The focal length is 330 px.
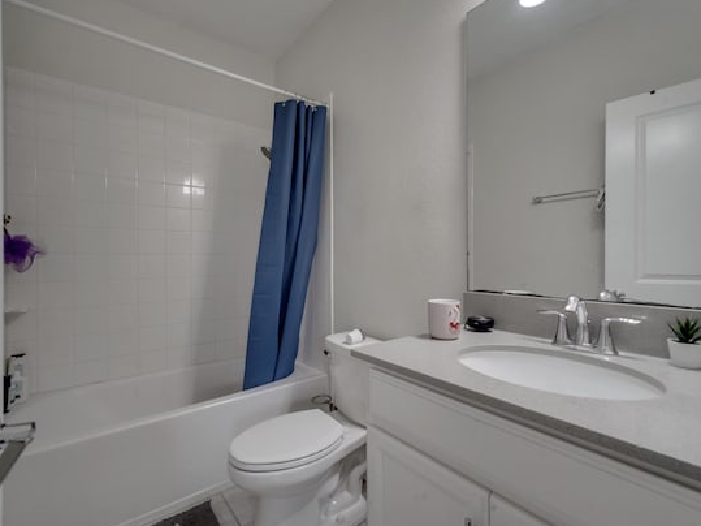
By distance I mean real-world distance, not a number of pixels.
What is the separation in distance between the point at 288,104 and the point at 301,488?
68.1 inches

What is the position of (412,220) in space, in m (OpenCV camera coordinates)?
(0.27, -0.18, 1.38)

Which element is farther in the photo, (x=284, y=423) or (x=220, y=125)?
(x=220, y=125)

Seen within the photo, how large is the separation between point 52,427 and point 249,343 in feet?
3.09

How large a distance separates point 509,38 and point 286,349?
166cm

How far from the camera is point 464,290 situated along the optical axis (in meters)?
1.21

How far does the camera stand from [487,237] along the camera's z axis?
1.15 metres

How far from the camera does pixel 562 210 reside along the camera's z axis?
99 centimetres

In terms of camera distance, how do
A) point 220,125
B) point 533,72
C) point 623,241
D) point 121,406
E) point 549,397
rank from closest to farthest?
point 549,397 → point 623,241 → point 533,72 → point 121,406 → point 220,125

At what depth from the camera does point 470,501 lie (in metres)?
0.65

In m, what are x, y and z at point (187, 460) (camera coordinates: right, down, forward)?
(-0.68, 0.83, 1.41)

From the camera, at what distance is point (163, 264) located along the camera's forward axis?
201 cm

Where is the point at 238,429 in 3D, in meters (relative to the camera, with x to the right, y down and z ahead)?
(-0.51, 0.76, 1.53)

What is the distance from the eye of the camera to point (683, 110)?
748 millimetres

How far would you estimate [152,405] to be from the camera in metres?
1.93

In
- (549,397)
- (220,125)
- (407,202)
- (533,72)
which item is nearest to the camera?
(549,397)

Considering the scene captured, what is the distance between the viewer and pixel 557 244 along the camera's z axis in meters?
1.00

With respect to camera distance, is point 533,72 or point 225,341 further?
point 225,341

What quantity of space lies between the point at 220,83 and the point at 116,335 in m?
1.67

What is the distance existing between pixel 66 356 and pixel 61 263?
18.7 inches

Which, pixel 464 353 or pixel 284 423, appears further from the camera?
pixel 284 423

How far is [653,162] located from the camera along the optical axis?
31.3 inches

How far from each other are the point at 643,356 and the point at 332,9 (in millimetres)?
2094
